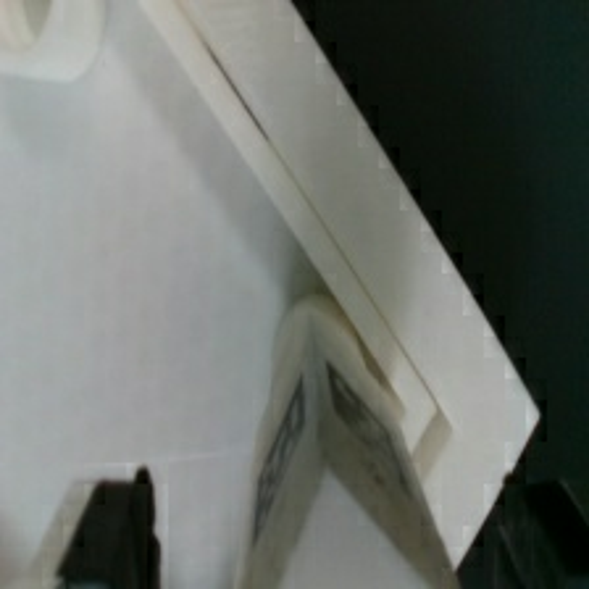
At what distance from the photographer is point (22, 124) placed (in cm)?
14.3

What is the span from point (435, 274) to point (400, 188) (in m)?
0.018

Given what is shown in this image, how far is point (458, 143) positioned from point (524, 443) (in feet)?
0.198

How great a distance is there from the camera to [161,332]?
151 mm

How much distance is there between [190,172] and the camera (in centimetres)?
14.5

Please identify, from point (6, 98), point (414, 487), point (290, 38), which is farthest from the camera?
point (6, 98)

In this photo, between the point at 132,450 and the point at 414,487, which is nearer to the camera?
the point at 414,487

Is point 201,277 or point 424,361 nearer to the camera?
point 424,361

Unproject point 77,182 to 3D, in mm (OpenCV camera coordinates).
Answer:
(-77, -21, 145)

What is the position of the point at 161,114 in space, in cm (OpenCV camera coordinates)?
(-4.7, -3.4, 14.3)

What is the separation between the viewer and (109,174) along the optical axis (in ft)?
0.476

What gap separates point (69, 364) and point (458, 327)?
0.443 ft

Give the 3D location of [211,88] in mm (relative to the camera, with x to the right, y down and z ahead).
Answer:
(-25, -33, 119)

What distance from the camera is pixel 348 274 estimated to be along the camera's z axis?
12.5cm

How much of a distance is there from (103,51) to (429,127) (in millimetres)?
113

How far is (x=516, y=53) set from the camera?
0.144 meters

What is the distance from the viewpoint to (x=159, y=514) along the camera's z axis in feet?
0.522

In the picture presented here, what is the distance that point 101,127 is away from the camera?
0.143 m

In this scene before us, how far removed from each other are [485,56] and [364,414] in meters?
0.092

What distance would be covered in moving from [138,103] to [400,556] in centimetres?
12.1

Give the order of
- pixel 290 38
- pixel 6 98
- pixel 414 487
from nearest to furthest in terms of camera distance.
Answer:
1. pixel 414 487
2. pixel 290 38
3. pixel 6 98

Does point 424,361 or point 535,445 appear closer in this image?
point 424,361

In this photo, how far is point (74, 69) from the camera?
5.40 inches
